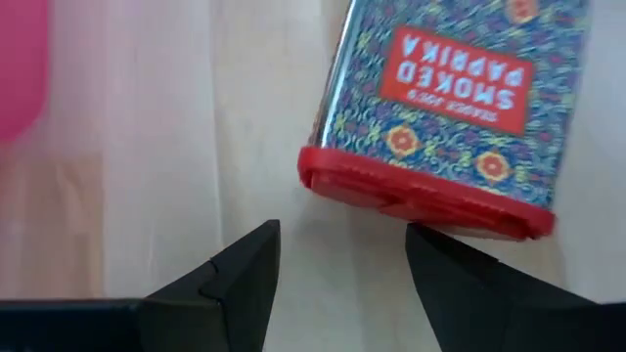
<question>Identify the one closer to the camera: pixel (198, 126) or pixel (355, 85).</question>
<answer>pixel (355, 85)</answer>
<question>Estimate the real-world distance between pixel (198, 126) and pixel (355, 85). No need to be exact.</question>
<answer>70 millimeters</answer>
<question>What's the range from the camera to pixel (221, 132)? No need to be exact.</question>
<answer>120 millimeters</answer>
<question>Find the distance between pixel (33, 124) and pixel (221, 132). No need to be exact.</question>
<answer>71 millimeters</answer>
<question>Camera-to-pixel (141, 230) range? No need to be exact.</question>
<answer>114 millimeters</answer>
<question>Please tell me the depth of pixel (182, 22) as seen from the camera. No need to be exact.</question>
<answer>126 millimeters</answer>
